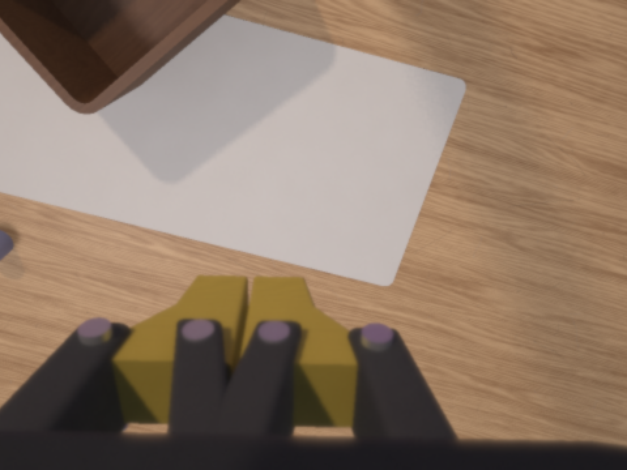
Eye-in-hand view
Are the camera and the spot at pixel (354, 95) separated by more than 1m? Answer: no
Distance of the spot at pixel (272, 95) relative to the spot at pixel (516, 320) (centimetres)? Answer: 33.4cm
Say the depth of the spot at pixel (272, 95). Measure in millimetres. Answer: 464mm
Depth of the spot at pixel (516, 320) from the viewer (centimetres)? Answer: 55.6cm
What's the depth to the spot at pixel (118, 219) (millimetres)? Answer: 526mm
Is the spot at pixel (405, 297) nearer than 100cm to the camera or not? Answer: yes
